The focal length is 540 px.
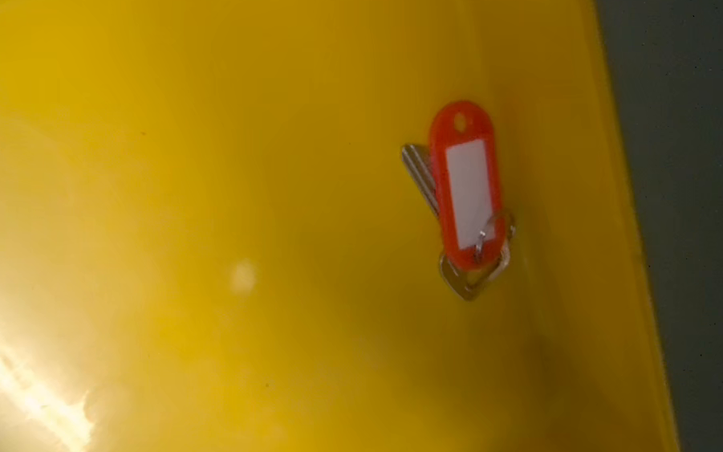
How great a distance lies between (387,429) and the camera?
6.94 inches

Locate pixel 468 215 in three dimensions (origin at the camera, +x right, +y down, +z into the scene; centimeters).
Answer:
(3.4, -0.3, 16.8)

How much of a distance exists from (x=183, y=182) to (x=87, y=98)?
0.028m

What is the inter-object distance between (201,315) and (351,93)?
7.0 centimetres

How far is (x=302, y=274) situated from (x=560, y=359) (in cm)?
9.7

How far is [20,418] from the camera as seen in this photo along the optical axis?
5.37 inches

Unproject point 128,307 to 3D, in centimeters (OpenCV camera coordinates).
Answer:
(-5.9, 2.0, 14.1)

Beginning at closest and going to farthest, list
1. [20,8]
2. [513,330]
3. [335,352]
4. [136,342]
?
1. [20,8]
2. [136,342]
3. [335,352]
4. [513,330]

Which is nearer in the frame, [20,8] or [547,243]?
[20,8]

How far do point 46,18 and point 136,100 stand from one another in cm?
2.3

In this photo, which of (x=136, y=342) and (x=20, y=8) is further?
(x=136, y=342)

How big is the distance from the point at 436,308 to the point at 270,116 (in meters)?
0.077

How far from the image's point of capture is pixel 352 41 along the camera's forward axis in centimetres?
15.0

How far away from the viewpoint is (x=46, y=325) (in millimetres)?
135

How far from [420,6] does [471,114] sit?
33 millimetres

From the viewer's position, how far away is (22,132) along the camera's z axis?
12.6 cm

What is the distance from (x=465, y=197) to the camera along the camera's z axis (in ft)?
0.546

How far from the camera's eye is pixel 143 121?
0.135 metres

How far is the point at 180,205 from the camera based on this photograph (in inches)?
5.58

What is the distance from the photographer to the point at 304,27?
0.145 metres

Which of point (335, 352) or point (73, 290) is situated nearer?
point (73, 290)

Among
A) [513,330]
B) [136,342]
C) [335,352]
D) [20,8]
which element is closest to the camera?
[20,8]

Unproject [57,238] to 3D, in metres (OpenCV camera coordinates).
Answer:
(-0.072, 0.003, 0.133)
